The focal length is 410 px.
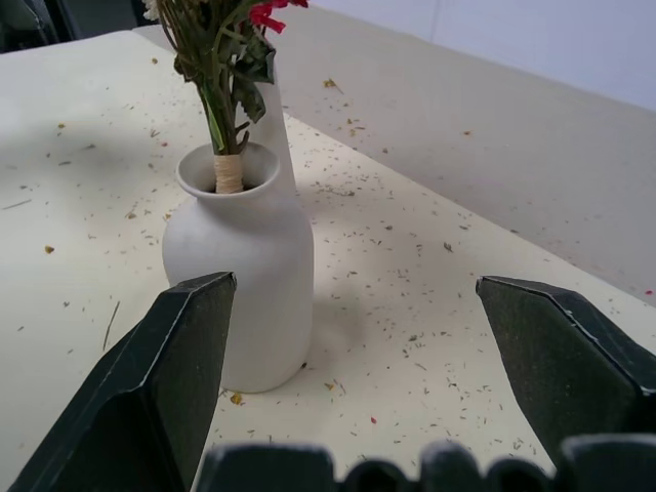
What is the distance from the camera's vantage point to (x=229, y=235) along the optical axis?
0.565 feet

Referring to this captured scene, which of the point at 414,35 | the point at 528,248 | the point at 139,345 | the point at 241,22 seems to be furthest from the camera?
the point at 414,35

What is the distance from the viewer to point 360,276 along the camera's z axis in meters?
0.324

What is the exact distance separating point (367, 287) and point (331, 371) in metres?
0.078

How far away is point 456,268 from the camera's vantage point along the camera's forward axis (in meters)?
0.337

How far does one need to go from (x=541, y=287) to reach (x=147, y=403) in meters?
0.076

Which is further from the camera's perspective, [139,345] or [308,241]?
[308,241]

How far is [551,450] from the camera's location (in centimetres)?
7.5

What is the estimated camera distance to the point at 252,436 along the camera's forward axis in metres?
0.232

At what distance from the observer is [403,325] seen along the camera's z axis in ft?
0.964

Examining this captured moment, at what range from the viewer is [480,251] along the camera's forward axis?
1.156 ft

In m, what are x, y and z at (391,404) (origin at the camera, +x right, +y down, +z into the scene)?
(0.041, 0.099, 0.251)

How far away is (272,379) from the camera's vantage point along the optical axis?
0.241 m

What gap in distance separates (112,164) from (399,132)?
325mm

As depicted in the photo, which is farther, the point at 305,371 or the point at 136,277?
the point at 136,277

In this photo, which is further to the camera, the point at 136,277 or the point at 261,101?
the point at 136,277

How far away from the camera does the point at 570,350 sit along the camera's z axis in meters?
0.070

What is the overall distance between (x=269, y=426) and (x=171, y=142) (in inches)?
13.41

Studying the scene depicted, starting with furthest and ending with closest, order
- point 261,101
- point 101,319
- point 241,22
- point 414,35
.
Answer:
1. point 414,35
2. point 101,319
3. point 261,101
4. point 241,22

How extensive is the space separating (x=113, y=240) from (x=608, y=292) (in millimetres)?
406

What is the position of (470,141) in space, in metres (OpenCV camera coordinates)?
(0.177, -0.124, 0.490)

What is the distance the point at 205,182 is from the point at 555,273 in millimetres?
293

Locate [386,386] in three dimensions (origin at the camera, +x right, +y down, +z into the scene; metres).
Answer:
(0.040, 0.091, 0.258)
